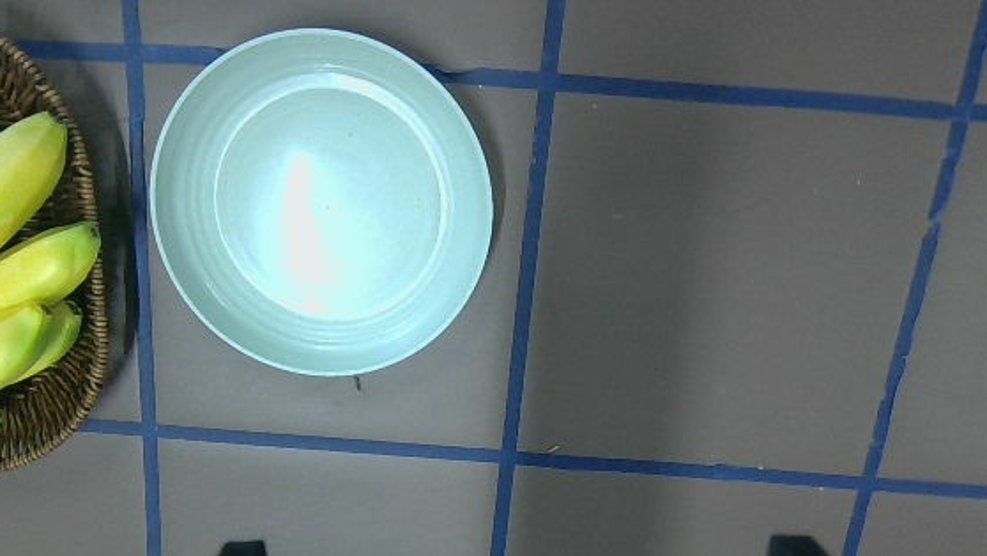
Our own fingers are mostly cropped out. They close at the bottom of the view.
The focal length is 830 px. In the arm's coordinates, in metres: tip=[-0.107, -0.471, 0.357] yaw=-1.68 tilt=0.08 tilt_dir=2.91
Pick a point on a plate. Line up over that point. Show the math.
Plate: at (322, 195)
Spot straight below the gripper: (493, 247)
Gap right in the picture ~ -0.100 m
Gap up in the picture ~ 0.034 m
Picture right, in the arm's axes = (cos(yaw), sin(yaw)) = (cos(-1.68), sin(-1.68)) = (-0.109, -0.994)
Picture up, in the arm's axes = (-sin(yaw), cos(yaw)) = (0.994, -0.109)
Move = gap right * picture right + gap up * picture up = -0.100 * (-0.109, -0.994) + 0.034 * (0.994, -0.109) = (0.045, 0.096) m
Target = tip + move = (-0.107, -0.471) + (0.045, 0.096) = (-0.062, -0.375) m
Length of the move = sqrt(0.045**2 + 0.096**2) = 0.106 m
Lined up before moving (within 0.02 m)? 0.106 >= 0.02, so no
